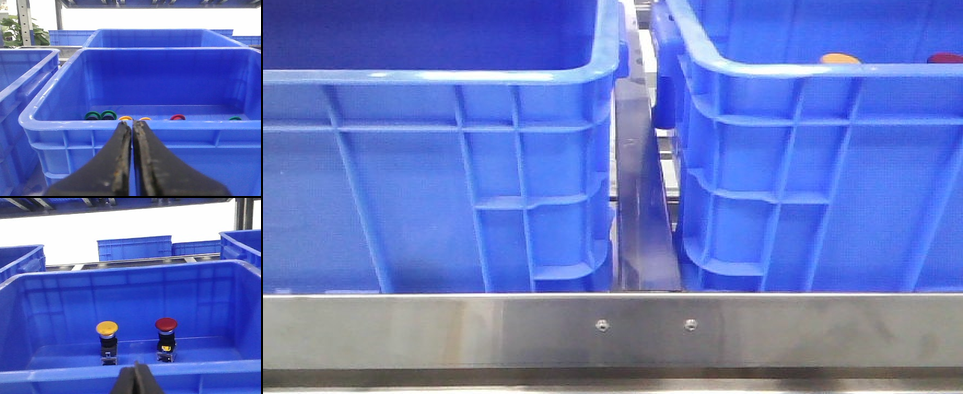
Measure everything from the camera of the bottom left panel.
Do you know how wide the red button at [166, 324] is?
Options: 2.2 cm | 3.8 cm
3.8 cm
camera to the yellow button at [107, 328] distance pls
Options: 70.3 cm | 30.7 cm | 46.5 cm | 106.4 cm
46.5 cm
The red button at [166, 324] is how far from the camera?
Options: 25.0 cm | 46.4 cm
46.4 cm
